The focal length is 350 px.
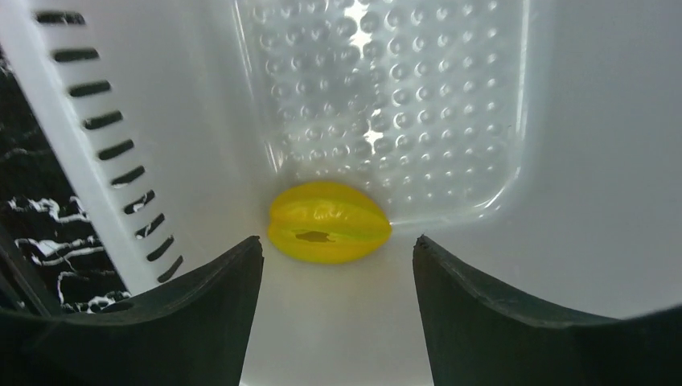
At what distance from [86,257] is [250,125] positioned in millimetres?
207

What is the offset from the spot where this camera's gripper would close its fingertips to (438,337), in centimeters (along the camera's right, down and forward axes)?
(3.2, 2.4, -4.3)

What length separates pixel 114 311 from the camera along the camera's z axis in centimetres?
7.1

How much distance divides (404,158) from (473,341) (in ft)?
0.72

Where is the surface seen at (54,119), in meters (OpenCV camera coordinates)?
(-0.104, -0.028, 0.125)

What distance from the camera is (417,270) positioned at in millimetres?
137

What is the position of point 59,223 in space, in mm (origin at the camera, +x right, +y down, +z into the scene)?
(-250, 24, 306)

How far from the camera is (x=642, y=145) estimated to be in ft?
0.62

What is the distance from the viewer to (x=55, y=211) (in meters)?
0.30

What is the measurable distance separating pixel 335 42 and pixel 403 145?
95 mm

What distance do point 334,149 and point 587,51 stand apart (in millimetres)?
181

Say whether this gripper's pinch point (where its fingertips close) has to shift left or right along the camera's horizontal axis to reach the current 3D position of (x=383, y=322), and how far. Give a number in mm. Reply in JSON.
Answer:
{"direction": "right", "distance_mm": 30}

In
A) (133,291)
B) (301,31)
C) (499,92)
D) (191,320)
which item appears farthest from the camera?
(499,92)

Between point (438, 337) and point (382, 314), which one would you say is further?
point (382, 314)

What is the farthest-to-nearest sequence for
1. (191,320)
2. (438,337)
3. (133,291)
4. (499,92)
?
(499,92)
(133,291)
(438,337)
(191,320)

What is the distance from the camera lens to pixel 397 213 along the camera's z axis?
12.13 inches

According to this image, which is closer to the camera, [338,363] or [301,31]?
[338,363]

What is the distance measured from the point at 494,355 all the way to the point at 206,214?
184mm

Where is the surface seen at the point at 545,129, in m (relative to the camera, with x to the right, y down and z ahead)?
(0.156, -0.051, 0.265)

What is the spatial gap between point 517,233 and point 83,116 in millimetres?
289

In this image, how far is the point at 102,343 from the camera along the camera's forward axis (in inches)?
1.92

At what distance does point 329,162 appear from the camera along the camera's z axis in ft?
0.94

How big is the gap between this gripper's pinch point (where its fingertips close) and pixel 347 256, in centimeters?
13.2

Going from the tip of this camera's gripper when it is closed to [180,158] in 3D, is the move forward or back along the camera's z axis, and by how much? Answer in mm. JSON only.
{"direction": "forward", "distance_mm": 44}

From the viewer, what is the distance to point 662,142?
179 mm

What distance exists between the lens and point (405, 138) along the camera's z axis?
0.28 metres

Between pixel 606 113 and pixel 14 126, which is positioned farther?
pixel 14 126
